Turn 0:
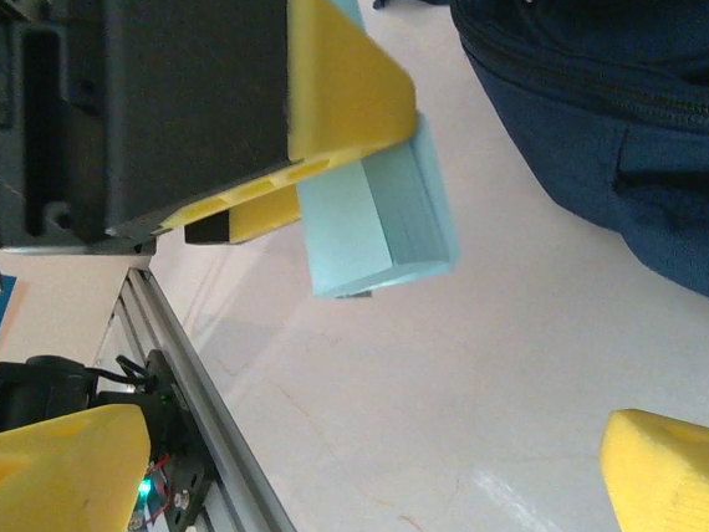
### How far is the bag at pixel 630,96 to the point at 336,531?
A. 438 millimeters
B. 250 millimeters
B

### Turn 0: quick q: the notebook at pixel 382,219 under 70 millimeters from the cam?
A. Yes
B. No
B

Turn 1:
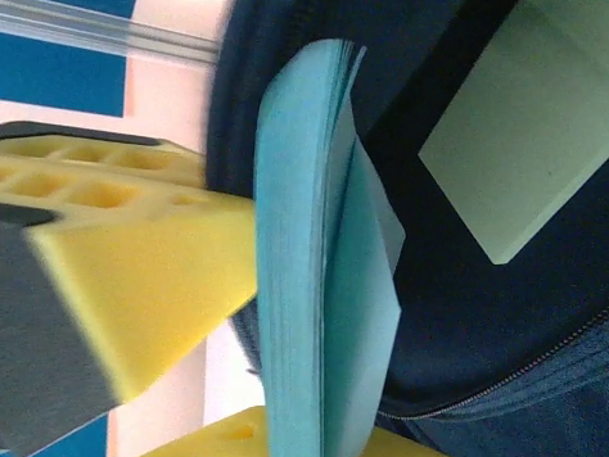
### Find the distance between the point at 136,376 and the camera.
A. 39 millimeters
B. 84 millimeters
B

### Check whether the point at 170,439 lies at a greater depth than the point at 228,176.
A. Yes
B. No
A

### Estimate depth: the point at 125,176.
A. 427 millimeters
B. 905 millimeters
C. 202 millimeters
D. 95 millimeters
D

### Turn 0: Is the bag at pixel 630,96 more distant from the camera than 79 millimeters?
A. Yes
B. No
A

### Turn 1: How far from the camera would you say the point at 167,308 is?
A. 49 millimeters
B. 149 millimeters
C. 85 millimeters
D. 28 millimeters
C

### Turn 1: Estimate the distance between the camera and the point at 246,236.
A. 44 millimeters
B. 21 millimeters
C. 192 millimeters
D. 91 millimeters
D

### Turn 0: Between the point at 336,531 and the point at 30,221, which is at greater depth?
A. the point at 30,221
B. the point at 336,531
B

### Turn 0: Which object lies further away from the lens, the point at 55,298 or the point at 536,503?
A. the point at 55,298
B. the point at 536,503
A

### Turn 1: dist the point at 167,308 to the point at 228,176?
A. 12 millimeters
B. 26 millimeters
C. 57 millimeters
B

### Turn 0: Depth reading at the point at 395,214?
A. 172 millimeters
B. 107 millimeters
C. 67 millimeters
B

